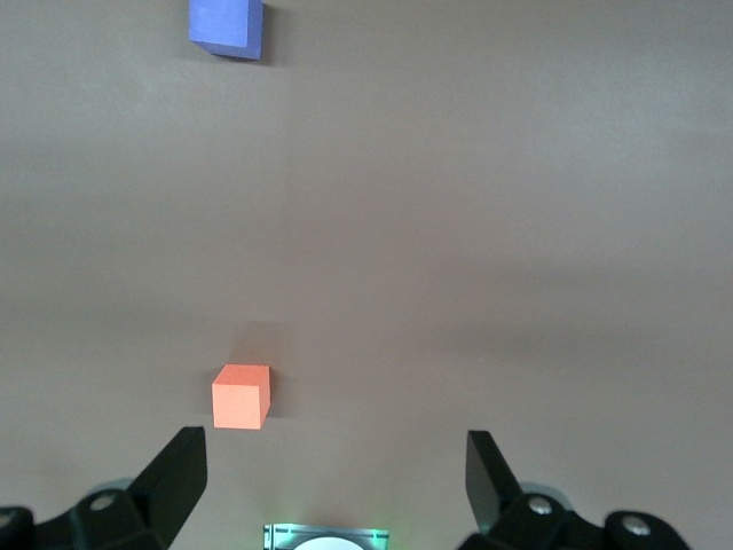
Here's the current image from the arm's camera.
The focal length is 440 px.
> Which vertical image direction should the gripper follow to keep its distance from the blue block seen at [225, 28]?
Down
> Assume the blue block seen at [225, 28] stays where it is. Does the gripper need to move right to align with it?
No
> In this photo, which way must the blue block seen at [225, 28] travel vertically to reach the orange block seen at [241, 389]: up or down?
Down
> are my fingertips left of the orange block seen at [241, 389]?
No
